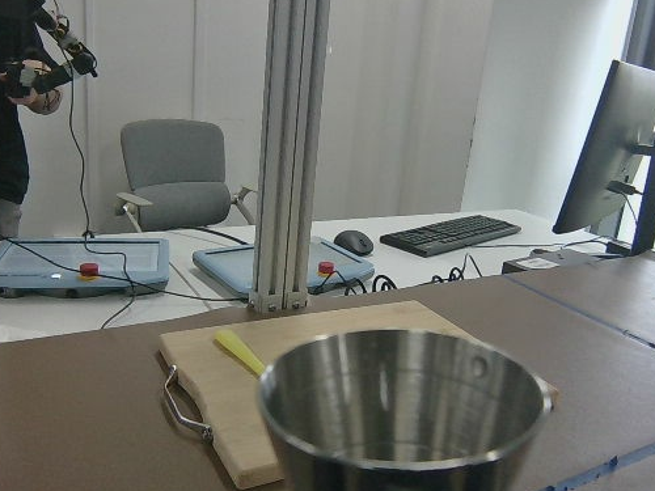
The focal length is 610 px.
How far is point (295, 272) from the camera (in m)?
0.732
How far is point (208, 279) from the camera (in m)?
1.112
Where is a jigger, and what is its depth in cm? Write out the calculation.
Position in the image: (417, 479)
Edge pixels: (273, 444), (528, 444)
Size in the image = 528 − 273 = 255 px
Real size ≈ 7.6 cm
Distance = focal length × real size ÷ size in the image = 610 × 7.6 ÷ 255 = 18.2 cm
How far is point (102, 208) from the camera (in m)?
2.495
